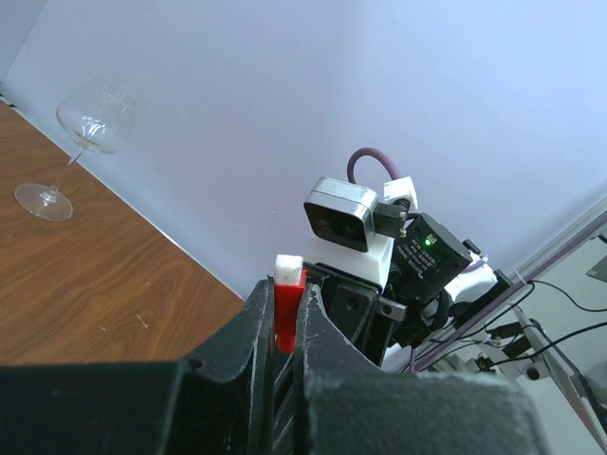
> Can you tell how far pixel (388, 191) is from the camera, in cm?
23.6 cm.
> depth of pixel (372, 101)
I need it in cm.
68.1 cm.
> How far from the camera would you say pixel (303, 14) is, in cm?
64.9 cm.
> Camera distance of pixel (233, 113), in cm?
71.3 cm.
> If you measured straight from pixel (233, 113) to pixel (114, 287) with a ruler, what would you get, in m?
0.382 m.
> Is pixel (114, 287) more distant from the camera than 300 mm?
Yes.
